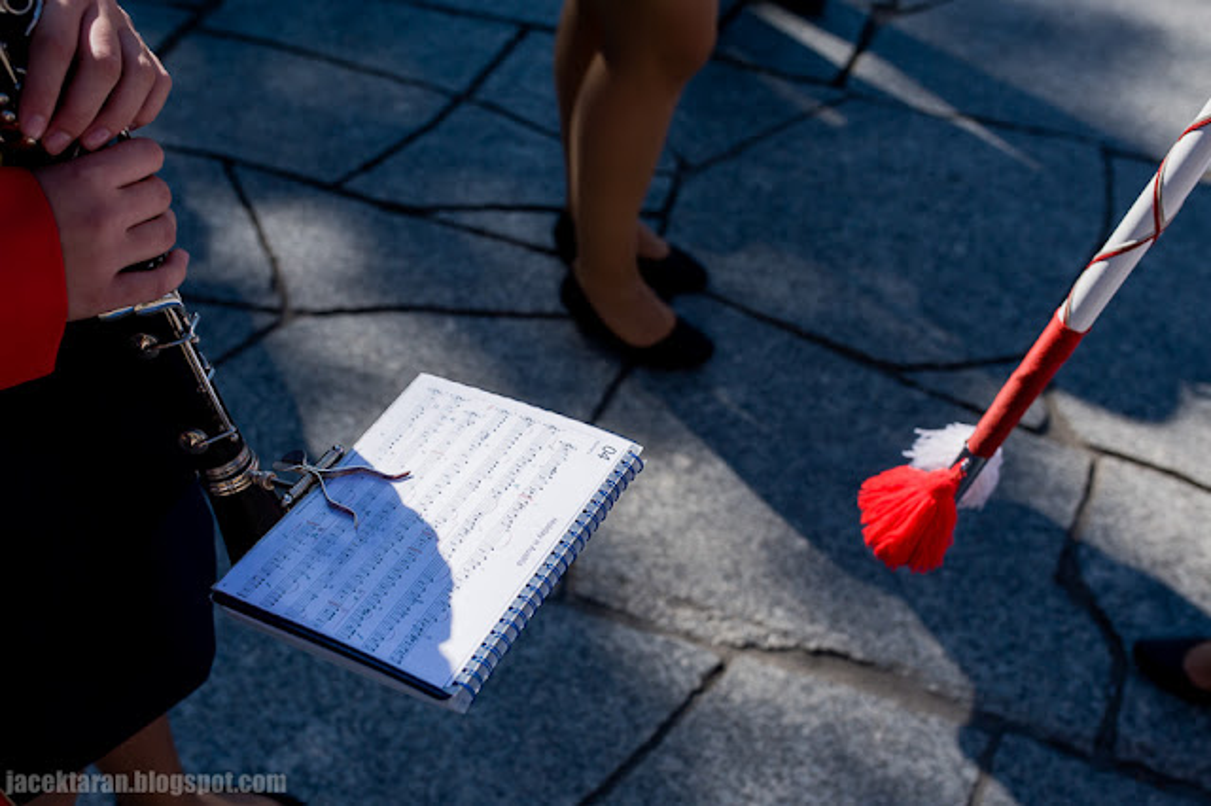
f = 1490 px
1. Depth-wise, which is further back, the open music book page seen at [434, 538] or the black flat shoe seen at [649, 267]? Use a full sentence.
Given the open music book page seen at [434, 538] and the black flat shoe seen at [649, 267], the farther one from the lens is the black flat shoe.
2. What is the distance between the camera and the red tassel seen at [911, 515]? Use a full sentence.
The red tassel seen at [911, 515] is at a depth of 113.1 cm.
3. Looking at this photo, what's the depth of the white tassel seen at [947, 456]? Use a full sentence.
From where the picture was taken, the white tassel seen at [947, 456] is about 114.3 cm away.
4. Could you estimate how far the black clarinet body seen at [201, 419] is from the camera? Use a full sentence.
The camera is separated from the black clarinet body seen at [201, 419] by 95.1 cm.
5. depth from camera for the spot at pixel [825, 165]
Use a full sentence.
The distance from the camera to the spot at pixel [825, 165] is 193.0 cm.
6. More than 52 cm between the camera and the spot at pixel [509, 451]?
Yes
